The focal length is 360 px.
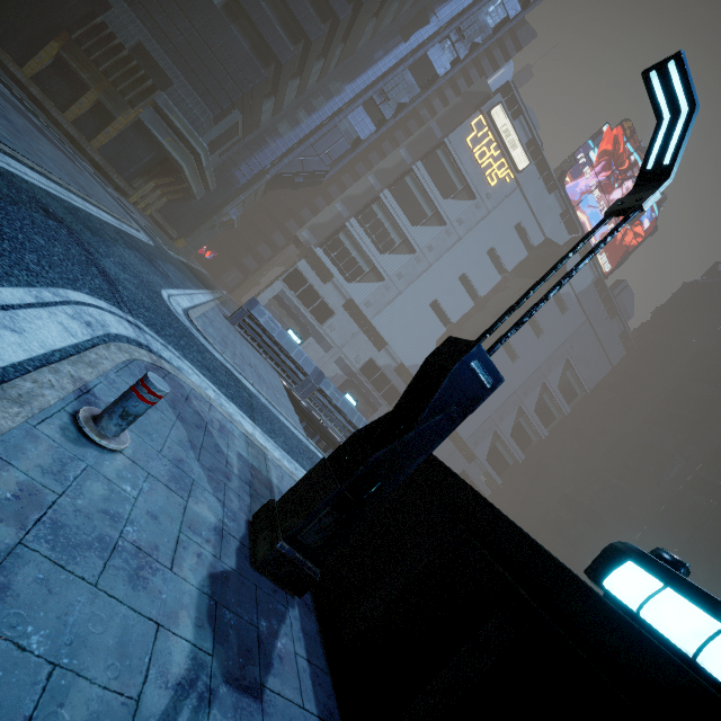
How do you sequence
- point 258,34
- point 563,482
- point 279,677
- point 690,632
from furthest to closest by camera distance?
point 563,482 > point 258,34 > point 279,677 > point 690,632

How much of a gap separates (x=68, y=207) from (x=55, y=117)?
72.8 feet

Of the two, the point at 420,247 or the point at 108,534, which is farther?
the point at 420,247

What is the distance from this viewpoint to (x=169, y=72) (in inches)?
938

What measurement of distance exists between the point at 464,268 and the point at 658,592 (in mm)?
54618

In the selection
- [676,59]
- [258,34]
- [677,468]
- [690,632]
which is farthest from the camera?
[677,468]

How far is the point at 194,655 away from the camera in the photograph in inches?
81.8

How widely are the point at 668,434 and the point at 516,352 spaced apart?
28.8m

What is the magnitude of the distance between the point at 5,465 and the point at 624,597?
12.3ft

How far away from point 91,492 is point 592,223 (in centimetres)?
7244

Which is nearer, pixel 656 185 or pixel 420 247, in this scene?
pixel 656 185

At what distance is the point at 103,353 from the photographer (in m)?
4.01

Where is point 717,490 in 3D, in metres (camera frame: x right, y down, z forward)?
(46.39, 16.93, 46.91)

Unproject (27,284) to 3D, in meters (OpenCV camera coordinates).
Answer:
(-3.53, -0.81, 3.82)

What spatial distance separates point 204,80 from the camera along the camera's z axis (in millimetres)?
24969

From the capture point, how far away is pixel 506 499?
68500mm

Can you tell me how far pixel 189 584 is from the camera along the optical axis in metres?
2.47

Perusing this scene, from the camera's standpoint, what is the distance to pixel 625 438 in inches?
2461

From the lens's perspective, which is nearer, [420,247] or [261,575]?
[261,575]

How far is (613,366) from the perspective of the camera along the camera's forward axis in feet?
217

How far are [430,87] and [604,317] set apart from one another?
46.9m

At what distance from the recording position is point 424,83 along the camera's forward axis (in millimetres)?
42500

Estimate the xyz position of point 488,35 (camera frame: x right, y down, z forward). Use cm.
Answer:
(1515, -3851, 4272)
